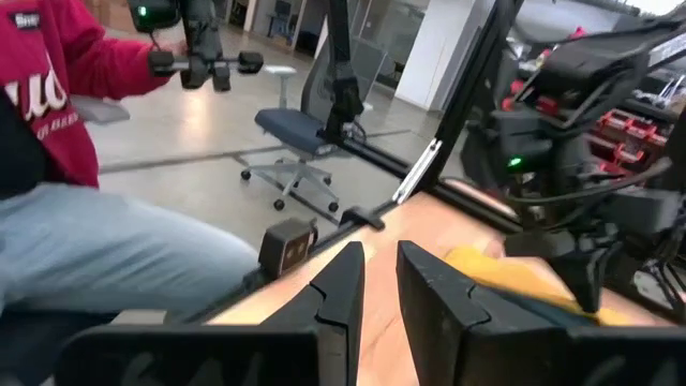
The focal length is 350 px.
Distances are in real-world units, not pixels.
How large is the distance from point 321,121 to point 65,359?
7.422 feet

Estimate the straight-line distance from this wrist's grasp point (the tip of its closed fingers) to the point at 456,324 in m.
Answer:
0.048

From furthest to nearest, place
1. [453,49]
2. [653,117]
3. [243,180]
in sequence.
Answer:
[453,49]
[243,180]
[653,117]

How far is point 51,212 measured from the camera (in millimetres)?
460

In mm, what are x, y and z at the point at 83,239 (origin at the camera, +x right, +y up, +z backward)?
(-351, -59, -461)

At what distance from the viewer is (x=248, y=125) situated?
3.195 meters

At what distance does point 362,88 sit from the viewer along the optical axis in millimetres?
2134

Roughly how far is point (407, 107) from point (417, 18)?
1.325 m

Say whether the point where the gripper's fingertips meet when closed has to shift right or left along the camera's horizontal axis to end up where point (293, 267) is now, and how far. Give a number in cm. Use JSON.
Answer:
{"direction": "left", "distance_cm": 6.4}

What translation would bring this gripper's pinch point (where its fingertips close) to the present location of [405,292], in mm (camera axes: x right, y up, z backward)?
(6, -7, 16)

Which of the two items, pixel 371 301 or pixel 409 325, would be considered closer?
pixel 409 325

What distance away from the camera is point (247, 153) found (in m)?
2.637

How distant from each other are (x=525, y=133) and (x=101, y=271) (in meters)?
0.546

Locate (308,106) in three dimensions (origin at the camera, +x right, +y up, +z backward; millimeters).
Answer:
(-245, 593, -2322)

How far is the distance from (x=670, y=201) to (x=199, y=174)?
2.205m

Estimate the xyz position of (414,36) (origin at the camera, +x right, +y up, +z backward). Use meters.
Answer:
(1.076, 2.453, -5.353)

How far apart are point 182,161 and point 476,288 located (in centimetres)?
242.0

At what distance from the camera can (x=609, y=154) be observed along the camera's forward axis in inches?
73.06

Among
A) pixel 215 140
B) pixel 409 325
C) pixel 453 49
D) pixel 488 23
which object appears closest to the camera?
pixel 409 325

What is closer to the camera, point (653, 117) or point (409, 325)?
point (409, 325)

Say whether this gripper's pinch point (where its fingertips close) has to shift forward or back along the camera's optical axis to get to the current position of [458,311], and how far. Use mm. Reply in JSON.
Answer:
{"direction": "back", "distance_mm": 46}

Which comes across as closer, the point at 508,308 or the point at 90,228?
the point at 508,308

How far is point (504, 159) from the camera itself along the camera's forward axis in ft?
1.079

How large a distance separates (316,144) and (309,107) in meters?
0.535

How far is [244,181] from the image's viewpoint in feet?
7.400

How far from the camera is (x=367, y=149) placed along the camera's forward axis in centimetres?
78.8

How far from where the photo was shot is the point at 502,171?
33.4 centimetres
